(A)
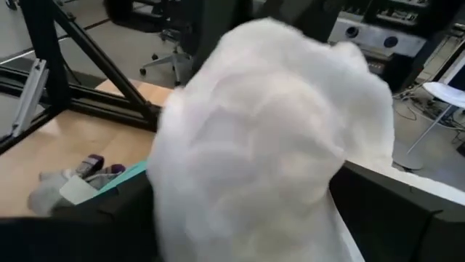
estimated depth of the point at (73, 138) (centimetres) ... 45.6
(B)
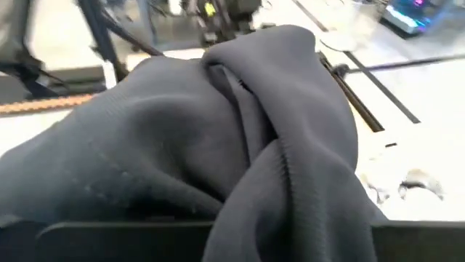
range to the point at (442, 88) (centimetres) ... 209.2
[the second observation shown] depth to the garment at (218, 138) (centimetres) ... 8.2
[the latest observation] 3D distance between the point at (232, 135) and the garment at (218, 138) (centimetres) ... 0.5
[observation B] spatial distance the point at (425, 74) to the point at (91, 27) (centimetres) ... 271.6
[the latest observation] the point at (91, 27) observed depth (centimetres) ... 60.2
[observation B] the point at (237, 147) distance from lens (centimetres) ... 8.2
